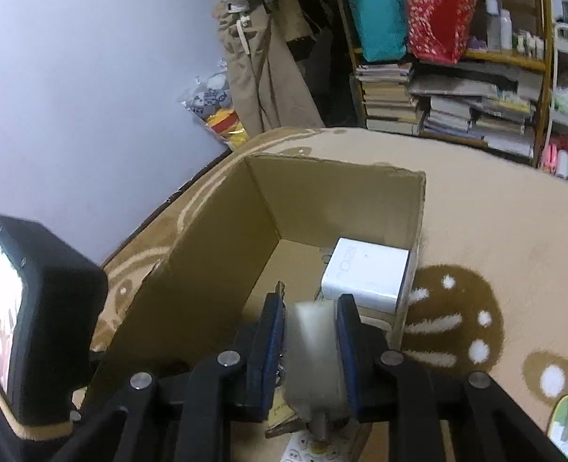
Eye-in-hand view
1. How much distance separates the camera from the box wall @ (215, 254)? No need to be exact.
22 cm or so.
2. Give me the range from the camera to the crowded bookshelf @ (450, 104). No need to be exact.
About 79 cm.
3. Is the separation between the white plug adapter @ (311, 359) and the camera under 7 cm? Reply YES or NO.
NO
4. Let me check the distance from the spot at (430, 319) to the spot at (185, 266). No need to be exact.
Around 19 cm.
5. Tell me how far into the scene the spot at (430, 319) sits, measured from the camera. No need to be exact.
I'd estimate 20 cm.
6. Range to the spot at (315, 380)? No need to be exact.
Approximately 10 cm.
